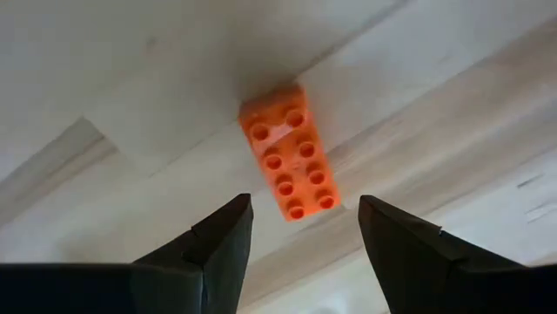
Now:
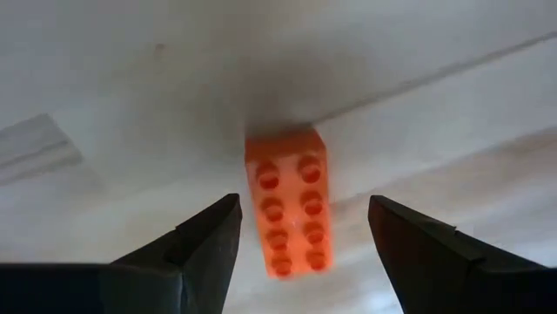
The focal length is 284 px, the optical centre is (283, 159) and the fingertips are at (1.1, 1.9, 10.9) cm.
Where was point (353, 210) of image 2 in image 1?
[353, 152]
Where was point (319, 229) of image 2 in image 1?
[318, 169]
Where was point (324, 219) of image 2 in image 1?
[319, 159]
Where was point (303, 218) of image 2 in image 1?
[301, 162]
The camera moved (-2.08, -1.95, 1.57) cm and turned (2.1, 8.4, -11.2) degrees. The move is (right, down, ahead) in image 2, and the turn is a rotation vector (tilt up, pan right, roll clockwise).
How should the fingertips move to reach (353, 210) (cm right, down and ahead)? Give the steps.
Match in image 1: (353, 152)
Lens distortion: small
Without the rotation = (353, 152) rotated by (-2.1, -8.4, 11.2) degrees = (309, 172)
Shift in x = 309 - 353 = -44 px
Pixels from centre = 309 - 283 = 26 px
Depth = (focal length · move right - pixels from centre · move ahead) / shift = (284 · (-2.08) - 26 · 1.57) / (-44) = (-590.72 - 40.82) / (-44) = -631.54 / (-44) = 14.4 cm
Right of the camera = (x - centre x) · depth / focal length = (353 - 283) · 14.4 / 284 = 3.5 cm
Down from the camera = (y - centre y) · depth / focal length = (210 - 159) · 14.4 / 284 = 2.6 cm
Offset = (right, down, depth) - fingertips = (3.5, 2.6, 14.4) - (1.1, 1.9, 10.9) = (2.4, 0.7, 3.5) cm
Would closing now pinch that exact spot? no
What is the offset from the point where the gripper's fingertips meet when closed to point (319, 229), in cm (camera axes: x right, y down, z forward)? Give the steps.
Match in image 1: (318, 169)
Lens distortion: small
Without the rotation = (318, 169) rotated by (-2.1, -8.4, 11.2) degrees = (273, 182)
Shift in y = 182 - 229 = -47 px
Pixels from centre = 182 - 159 = 23 px
Depth = (focal length · move down - pixels from centre · move ahead) / shift = (284 · (-1.95) - 23 · 1.57) / (-47) = (-553.8 - 36.11) / (-47) = -589.91 / (-47) = 12.6 cm
Right of the camera = (x - centre x) · depth / focal length = (319 - 283) · 12.6 / 284 = 1.6 cm
Down from the camera = (y - centre y) · depth / focal length = (229 - 159) · 12.6 / 284 = 3.1 cm
Offset = (right, down, depth) - fingertips = (1.6, 3.1, 12.6) - (1.1, 1.9, 10.9) = (0.5, 1.2, 1.7) cm
Would closing now pinch that exact spot? maybe
